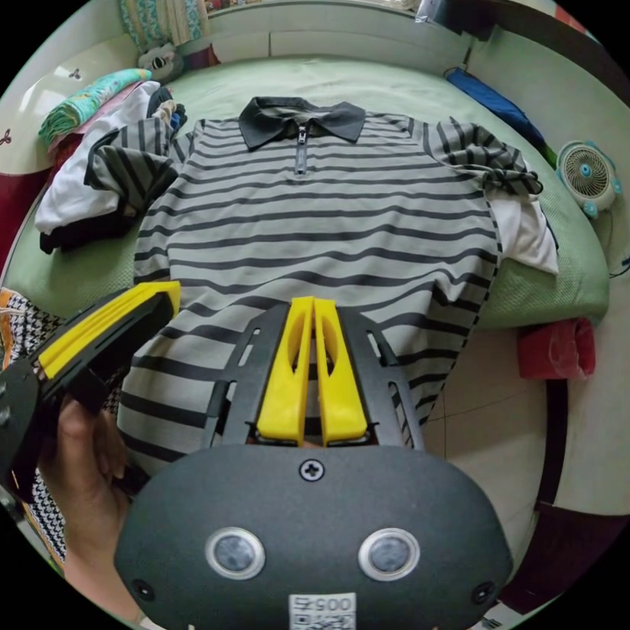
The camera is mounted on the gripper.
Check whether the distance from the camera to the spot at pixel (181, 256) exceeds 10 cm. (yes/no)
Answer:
yes
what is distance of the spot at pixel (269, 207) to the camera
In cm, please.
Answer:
The spot at pixel (269, 207) sits about 25.7 cm away.
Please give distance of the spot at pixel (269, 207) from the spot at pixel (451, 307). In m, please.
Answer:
0.255 m or so.
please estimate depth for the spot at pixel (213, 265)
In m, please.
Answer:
About 0.237 m.
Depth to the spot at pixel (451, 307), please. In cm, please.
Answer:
I'd say 20.8 cm.
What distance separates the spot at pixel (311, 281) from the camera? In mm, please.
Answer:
Depth: 214 mm.
